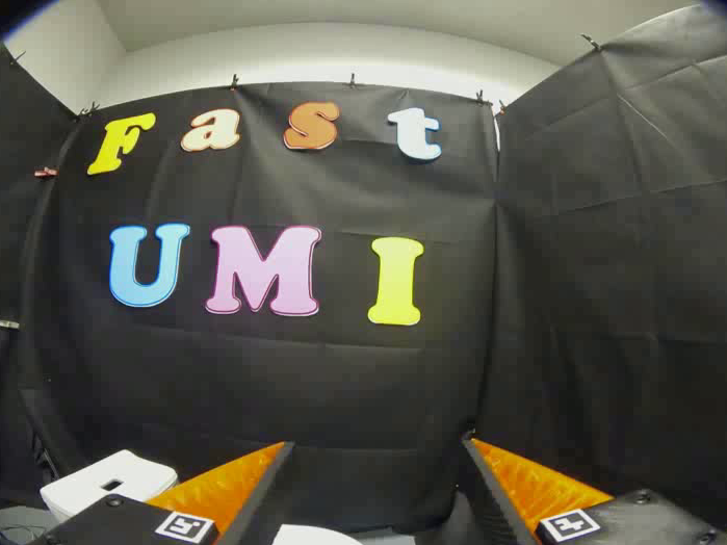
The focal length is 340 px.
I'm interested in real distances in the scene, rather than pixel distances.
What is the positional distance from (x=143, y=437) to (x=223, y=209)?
1010mm

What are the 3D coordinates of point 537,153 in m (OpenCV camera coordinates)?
(0.553, -0.458, 0.919)

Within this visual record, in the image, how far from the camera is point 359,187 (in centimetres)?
112.2

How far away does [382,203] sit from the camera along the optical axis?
111.6cm

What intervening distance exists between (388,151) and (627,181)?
2.691 ft

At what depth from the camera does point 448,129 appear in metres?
1.19

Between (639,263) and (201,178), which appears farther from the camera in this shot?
(201,178)

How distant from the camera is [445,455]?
38.87 inches

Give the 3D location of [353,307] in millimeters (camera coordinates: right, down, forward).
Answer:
(-33, 124, 1041)

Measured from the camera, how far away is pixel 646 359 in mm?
482

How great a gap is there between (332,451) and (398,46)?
2034 mm

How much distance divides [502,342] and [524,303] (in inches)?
6.77

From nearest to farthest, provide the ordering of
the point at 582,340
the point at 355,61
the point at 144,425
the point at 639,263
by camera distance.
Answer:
the point at 639,263 < the point at 582,340 < the point at 144,425 < the point at 355,61

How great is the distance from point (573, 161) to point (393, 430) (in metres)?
1.11

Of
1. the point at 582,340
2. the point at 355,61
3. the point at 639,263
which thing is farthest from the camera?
the point at 355,61

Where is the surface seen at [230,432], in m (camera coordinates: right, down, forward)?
(-0.456, 0.596, 0.931)

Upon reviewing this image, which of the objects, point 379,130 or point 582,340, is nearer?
point 582,340

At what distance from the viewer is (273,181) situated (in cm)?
109.9

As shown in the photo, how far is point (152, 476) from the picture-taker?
0.58 metres

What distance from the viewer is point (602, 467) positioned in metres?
0.49

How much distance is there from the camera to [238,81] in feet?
3.90

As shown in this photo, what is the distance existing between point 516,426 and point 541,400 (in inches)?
5.73
